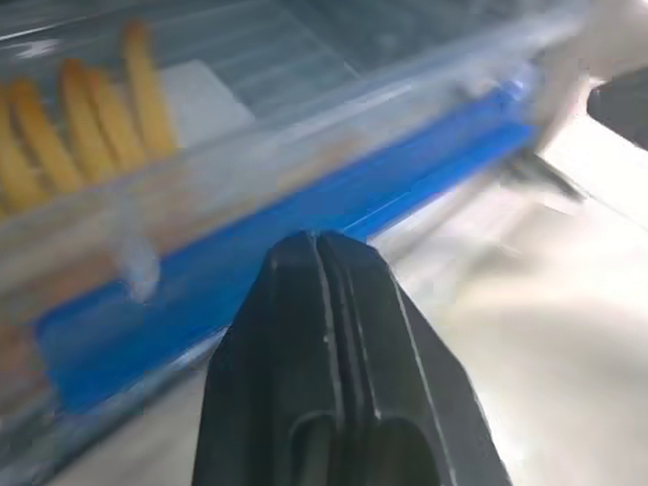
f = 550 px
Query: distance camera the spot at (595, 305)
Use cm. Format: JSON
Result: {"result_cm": 21.8}
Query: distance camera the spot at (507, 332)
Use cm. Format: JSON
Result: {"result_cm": 20.1}
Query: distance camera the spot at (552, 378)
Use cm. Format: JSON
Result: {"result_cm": 19.5}
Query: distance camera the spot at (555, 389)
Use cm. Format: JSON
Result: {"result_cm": 19.2}
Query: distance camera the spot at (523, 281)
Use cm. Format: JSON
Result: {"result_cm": 21.5}
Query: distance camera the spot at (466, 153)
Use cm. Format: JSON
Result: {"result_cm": 17.8}
